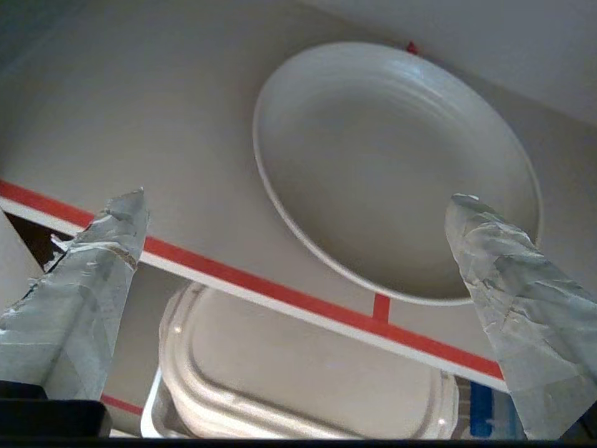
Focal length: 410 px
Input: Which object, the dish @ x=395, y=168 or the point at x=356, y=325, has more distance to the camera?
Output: The dish @ x=395, y=168 is more distant.
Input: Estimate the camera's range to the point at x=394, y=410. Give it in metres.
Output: That's 0.309 metres.
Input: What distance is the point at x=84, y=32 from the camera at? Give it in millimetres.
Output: I'd say 264 millimetres.
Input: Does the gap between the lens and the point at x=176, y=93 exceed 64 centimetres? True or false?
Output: False
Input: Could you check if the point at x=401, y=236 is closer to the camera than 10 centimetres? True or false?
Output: False
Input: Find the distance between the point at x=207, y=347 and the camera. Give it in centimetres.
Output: 30.6 centimetres from the camera.
